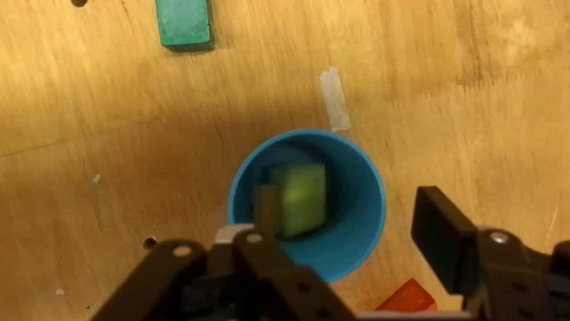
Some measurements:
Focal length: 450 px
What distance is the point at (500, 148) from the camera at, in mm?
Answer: around 309 millimeters
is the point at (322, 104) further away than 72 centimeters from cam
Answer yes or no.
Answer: no
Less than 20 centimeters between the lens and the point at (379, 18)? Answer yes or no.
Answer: no
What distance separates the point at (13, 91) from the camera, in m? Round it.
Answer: around 0.28 meters
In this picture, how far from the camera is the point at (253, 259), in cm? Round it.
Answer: around 11 centimeters
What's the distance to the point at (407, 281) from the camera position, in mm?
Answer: around 314 millimeters
